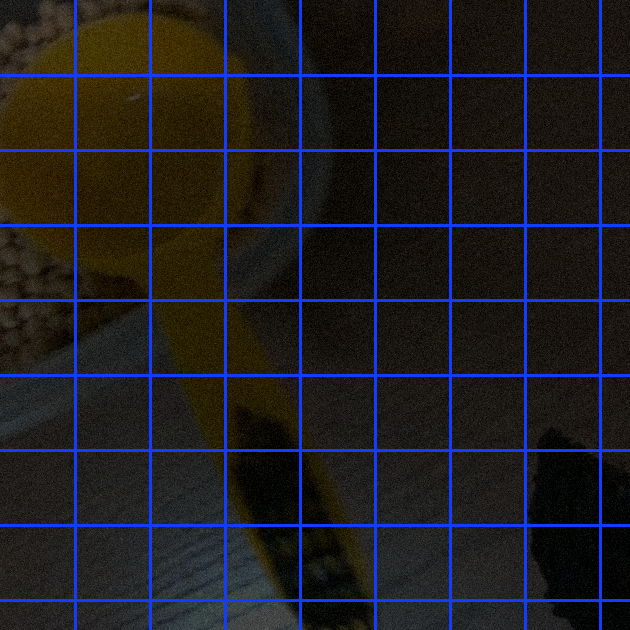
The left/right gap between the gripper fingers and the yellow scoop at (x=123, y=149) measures 0.032 meters to the left.
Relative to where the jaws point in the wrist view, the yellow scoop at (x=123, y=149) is 0.046 meters up.
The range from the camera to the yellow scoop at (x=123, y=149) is 0.162 meters.
